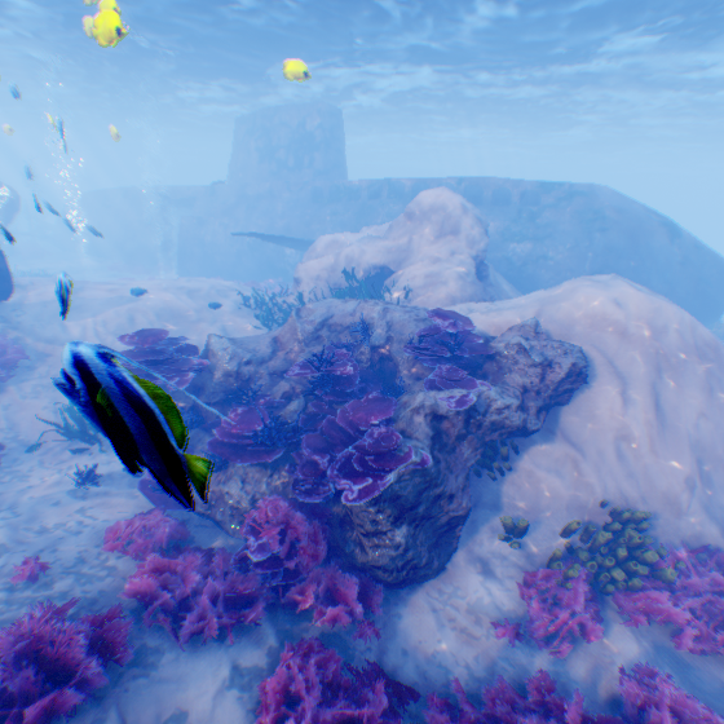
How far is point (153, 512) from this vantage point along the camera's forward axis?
23.2ft

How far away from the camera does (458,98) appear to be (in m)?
30.3

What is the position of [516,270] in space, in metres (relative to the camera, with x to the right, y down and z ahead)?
(6.85, -4.06, 18.23)

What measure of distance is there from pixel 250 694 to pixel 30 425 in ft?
29.9

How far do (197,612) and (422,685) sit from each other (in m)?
2.93

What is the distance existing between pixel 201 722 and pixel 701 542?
802 centimetres

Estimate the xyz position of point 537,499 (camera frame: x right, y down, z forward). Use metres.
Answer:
(3.21, 2.51, 7.55)

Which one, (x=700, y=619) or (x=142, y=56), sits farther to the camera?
(x=142, y=56)

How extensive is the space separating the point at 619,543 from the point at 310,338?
23.3 ft

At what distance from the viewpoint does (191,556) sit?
586cm

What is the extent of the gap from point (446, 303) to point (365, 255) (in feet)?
14.5

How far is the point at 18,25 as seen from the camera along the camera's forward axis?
19.8 meters

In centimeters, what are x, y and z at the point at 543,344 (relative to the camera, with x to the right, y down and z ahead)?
(342, -34, 775)

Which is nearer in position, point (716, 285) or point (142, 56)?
point (716, 285)

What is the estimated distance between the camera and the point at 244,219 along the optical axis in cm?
2650

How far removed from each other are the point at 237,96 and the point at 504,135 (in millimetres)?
29061

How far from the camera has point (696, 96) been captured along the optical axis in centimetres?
2703

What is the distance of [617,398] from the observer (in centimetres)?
777

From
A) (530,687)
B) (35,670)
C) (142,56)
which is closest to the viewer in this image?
(35,670)

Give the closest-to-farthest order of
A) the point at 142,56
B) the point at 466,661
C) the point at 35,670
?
the point at 35,670, the point at 466,661, the point at 142,56

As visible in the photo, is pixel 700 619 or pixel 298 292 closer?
pixel 700 619

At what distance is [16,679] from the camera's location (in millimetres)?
3833

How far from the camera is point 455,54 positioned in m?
21.3
